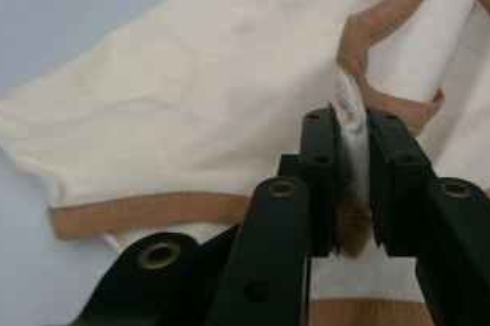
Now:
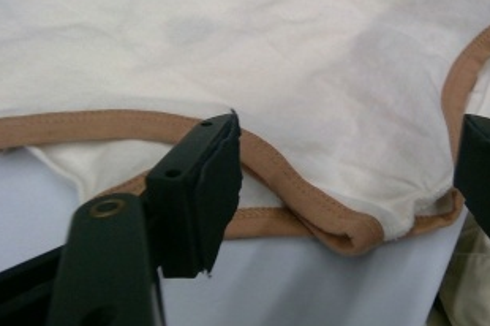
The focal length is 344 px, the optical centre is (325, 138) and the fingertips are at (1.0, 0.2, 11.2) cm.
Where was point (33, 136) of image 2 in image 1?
[109, 224]
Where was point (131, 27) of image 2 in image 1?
[195, 99]
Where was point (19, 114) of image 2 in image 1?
[96, 200]
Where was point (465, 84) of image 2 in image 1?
out of view
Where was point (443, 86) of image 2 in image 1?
out of view
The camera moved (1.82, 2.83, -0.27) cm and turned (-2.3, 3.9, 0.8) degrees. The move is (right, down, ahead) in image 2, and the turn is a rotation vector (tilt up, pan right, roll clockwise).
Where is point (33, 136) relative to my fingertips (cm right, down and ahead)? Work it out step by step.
In image 1: (109, 224)
Lens distortion: small
Without the rotation = (109, 224) rotated by (2.3, -3.9, -0.8) degrees = (78, 216)
Parallax in y = 216 - 136 = 80 px
Pixels from centre = 216 - 138 = 78 px
Depth = (focal length * move down - pixels from centre * move ahead) / parallax = (344 * 2.83 - 78 * (-0.27)) / 80 = (973.52 - (-21.06)) / 80 = 994.58 / 80 = 12.4 cm
Right of the camera = (x - centre x) * depth / focal length = (33 - 325) * 12.4 / 344 = -10.5 cm
Down from the camera = (y - centre y) * depth / focal length = (136 - 138) * 12.4 / 344 = -0.1 cm
From the fingertips = (right, down, depth) - fingertips = (-10.5, -0.1, 12.4) - (1.0, 0.2, 11.2) = (-11.5, -0.3, 1.2) cm
Between the fingers? no
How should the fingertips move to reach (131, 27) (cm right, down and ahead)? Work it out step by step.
In image 1: (195, 99)
Lens distortion: small
Without the rotation = (195, 99) rotated by (2.3, -3.9, -0.8) degrees = (166, 86)
Parallax in y = 86 - 27 = 59 px
Pixels from centre = 86 - 138 = -52 px
Depth = (focal length * move down - pixels from centre * move ahead) / parallax = (344 * 2.83 - (-52) * (-0.27)) / 59 = (973.52 - 14.04) / 59 = 959.48 / 59 = 16.3 cm
Right of the camera = (x - centre x) * depth / focal length = (131 - 325) * 16.3 / 344 = -9.2 cm
Down from the camera = (y - centre y) * depth / focal length = (27 - 138) * 16.3 / 344 = -5.3 cm
From the fingertips = (right, down, depth) - fingertips = (-9.2, -5.3, 16.3) - (1.0, 0.2, 11.2) = (-10.2, -5.5, 5.1) cm
Between the fingers? no
